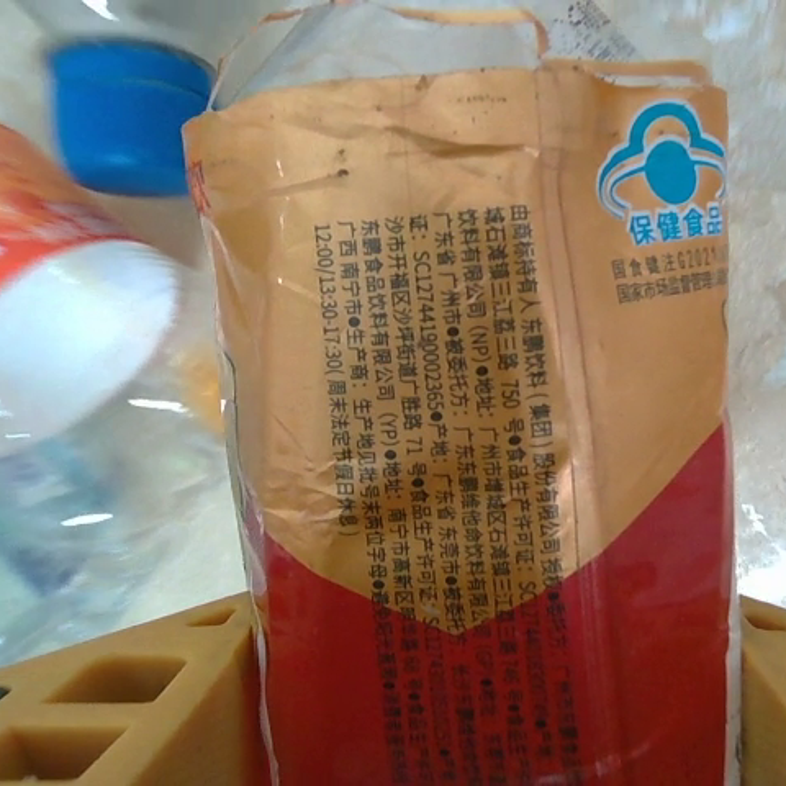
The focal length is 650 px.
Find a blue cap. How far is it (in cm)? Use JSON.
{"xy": [130, 89], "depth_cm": 11.7}
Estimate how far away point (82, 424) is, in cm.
17.4
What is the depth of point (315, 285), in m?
0.056
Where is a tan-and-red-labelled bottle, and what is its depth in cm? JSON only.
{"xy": [477, 410], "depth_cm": 5.6}
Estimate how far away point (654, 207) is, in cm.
5.9
